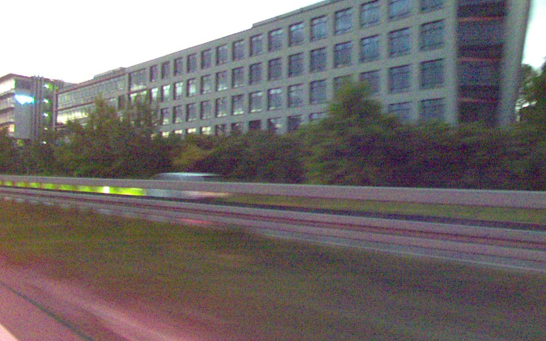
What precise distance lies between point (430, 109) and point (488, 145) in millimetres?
13207

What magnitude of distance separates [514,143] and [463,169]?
11.4 feet

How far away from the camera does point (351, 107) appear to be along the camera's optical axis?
104 feet

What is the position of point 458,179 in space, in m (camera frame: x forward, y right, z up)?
(29.15, 11.96, -0.61)

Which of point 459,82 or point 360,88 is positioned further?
point 459,82

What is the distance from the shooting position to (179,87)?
236 feet

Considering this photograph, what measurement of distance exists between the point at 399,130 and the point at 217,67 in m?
37.0

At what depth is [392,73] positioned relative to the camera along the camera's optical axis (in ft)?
143

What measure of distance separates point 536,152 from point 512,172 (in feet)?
6.14

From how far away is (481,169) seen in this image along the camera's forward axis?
28.1m

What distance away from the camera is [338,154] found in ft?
99.4

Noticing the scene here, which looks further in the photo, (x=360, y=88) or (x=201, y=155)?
(x=201, y=155)

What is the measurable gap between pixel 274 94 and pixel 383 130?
2720 cm

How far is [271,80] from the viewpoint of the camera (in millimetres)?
56031

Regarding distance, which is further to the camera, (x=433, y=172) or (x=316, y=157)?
(x=316, y=157)

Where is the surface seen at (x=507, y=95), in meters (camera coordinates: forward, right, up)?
(37.14, 19.60, 6.15)

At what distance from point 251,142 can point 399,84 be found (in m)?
16.9

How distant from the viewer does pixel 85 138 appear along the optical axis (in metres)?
57.6

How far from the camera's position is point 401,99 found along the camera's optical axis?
42263 mm

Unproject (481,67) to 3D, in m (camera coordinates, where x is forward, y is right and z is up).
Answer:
(38.65, 18.04, 8.70)

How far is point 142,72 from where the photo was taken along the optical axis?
77674 mm

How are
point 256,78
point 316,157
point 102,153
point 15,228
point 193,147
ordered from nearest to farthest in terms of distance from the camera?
point 15,228 → point 316,157 → point 193,147 → point 102,153 → point 256,78

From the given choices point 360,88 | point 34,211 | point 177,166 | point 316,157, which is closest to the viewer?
point 34,211
